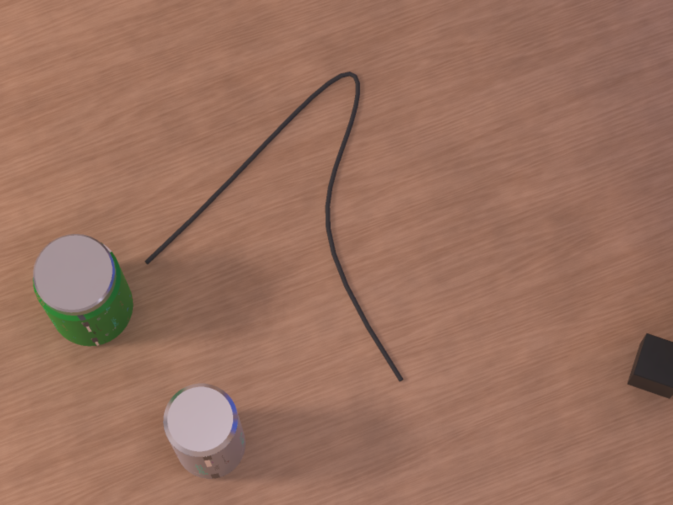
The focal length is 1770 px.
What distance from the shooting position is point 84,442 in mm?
1681

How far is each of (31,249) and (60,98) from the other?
0.528 feet

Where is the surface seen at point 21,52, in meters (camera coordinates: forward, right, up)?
(1.799, -0.320, 0.203)

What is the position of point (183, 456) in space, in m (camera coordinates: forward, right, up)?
(1.578, -0.136, -0.182)

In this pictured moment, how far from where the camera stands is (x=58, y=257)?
160.9 centimetres

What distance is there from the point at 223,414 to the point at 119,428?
0.535 feet

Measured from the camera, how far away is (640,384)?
5.493 ft

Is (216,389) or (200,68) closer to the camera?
(216,389)

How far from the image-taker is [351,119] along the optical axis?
1.77 meters

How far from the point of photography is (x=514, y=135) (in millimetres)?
1767

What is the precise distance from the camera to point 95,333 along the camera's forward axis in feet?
5.45

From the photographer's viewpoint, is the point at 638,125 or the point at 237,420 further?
the point at 638,125

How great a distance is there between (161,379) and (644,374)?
0.46 meters

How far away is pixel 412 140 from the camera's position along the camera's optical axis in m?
1.77

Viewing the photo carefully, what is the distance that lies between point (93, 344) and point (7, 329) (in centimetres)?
8.9

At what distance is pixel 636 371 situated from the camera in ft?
5.42
